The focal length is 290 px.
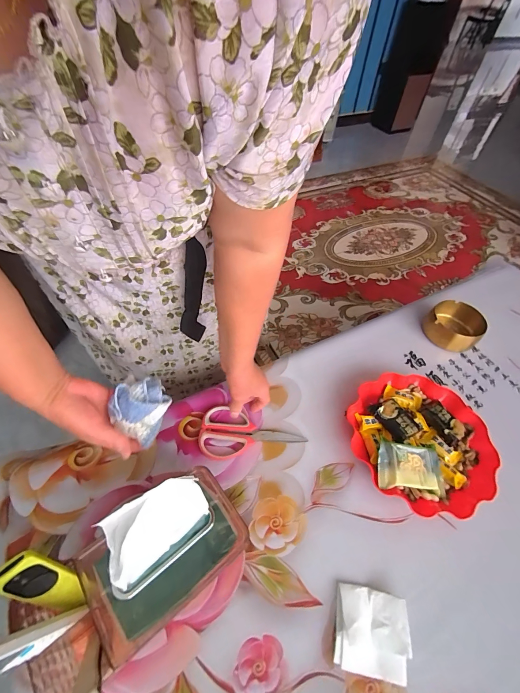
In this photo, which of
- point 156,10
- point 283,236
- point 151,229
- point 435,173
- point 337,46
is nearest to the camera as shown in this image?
point 156,10

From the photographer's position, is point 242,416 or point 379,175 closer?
point 242,416

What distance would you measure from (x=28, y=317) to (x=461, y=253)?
1855mm

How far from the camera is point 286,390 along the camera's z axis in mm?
575

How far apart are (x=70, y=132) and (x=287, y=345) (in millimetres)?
1026

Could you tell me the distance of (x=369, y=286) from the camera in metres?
1.386

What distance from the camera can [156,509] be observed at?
1.114 feet

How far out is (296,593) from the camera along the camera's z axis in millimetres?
390

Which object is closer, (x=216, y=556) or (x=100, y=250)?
(x=100, y=250)

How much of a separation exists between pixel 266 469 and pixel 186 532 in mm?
166

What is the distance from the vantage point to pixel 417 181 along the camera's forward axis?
2049 millimetres

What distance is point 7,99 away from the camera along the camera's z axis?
13.1cm

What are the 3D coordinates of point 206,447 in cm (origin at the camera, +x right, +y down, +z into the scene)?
(-9.0, 17.1, 49.3)

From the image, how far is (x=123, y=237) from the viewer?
23.4 centimetres

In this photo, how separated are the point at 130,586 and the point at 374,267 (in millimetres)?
1517

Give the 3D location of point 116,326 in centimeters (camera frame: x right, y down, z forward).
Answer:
(-25.6, -3.5, 52.2)

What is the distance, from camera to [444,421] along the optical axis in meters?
0.502

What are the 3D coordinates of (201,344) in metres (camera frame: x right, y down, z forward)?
(-0.129, -0.004, 0.643)

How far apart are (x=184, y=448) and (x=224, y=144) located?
45.0 centimetres

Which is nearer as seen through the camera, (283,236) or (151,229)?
(151,229)

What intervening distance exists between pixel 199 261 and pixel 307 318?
2.891 feet

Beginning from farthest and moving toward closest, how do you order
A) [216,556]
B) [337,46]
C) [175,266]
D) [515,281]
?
1. [515,281]
2. [175,266]
3. [216,556]
4. [337,46]

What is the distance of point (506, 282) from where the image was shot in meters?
0.832
